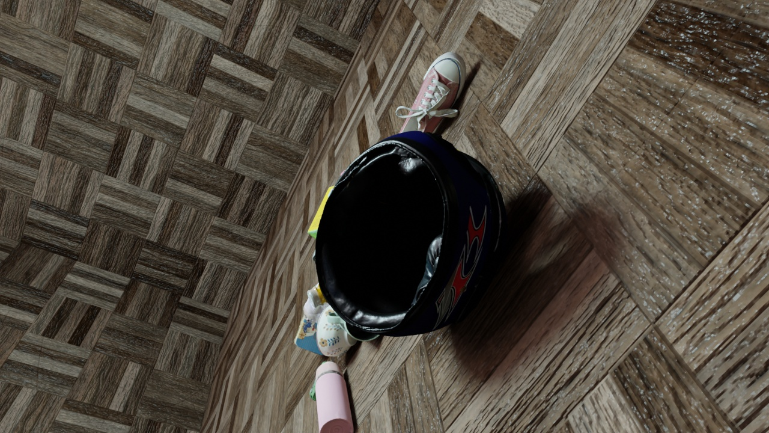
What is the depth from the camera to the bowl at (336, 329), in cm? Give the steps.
Edge pixels: (322, 311), (347, 351)
Real span across the line of sight ≈ 10.3 cm
Apparent span = √((347 - 322)² + (351 - 311)²) = 47 px
Focal length ≈ 550 px
Depth = focal length · real span / apparent span = 550 · 10.3 / 47 = 120.5 cm
